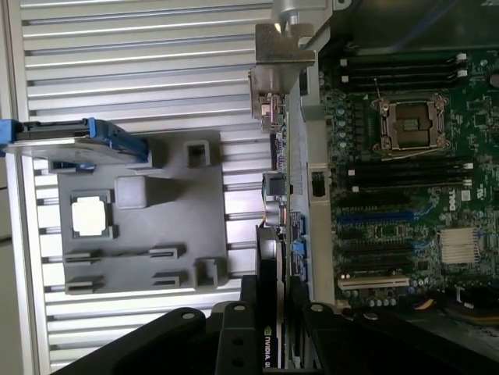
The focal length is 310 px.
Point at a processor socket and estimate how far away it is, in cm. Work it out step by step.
Position in the image: (411, 120)
Edge pixels: (380, 126), (443, 124)
Size in the image = sqrt((443 - 380)^2 + (126 - 124)^2) = 63 px
Actual size ≈ 8.1 cm
Distance from the camera = focal length * actual size / size in the image = 310 * 8.1 / 63 = 39.9 cm
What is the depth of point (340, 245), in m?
0.392
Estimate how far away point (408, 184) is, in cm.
39.1
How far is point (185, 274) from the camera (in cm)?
40.6
